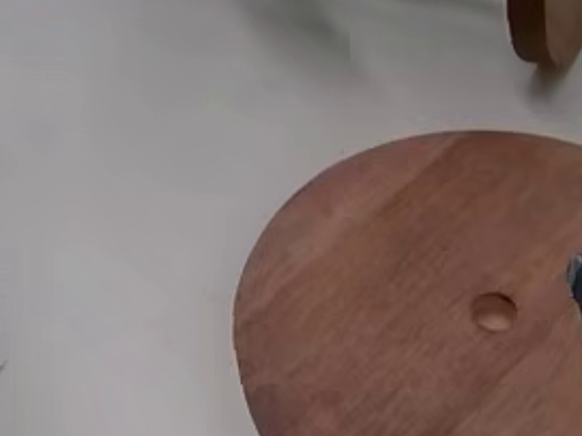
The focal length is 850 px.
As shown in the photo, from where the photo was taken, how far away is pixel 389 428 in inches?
8.29

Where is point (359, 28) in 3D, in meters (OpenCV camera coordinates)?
(0.026, -0.073, 0.329)

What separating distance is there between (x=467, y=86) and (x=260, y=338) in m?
0.129

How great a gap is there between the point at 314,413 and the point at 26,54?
20.0 cm

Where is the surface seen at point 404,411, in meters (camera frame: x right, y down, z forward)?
(0.027, 0.048, 0.213)

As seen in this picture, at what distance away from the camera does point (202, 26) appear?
1.105 feet

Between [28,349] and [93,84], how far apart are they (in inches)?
4.62

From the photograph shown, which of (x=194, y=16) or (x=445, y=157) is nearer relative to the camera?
(x=445, y=157)

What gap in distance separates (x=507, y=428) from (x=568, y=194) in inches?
3.10

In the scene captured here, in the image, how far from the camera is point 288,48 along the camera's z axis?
0.324 metres

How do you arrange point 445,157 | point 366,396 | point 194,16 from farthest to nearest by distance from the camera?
1. point 194,16
2. point 445,157
3. point 366,396

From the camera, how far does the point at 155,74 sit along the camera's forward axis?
1.049ft

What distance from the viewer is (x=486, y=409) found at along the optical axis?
21.3 centimetres

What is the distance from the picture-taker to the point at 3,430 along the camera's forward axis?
22.6cm

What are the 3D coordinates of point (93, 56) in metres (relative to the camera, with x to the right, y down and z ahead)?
(-0.079, -0.064, 0.330)

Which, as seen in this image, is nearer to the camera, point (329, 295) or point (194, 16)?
point (329, 295)

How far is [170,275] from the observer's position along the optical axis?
0.258 metres

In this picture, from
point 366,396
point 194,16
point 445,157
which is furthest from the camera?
point 194,16

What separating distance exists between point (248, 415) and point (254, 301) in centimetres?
3.1

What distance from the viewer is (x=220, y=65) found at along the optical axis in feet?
1.050

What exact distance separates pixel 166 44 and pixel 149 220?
0.299 feet

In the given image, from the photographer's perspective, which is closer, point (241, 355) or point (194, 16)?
point (241, 355)

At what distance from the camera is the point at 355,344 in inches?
8.92
